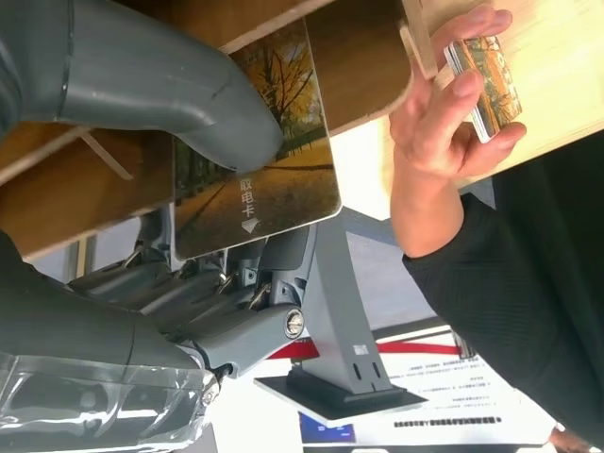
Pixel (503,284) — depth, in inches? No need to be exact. The camera is 20 inches from pixel (503,284).
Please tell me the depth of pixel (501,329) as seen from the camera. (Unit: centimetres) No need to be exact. Roughly 51 centimetres from the viewpoint.
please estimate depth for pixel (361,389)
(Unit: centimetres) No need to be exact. Estimated at 125 centimetres.
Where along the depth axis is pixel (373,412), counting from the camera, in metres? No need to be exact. Pixel (373,412) sits about 1.15 metres away.
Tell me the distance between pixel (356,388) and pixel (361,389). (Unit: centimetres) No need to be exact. 2 centimetres or so.
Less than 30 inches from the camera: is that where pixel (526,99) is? yes
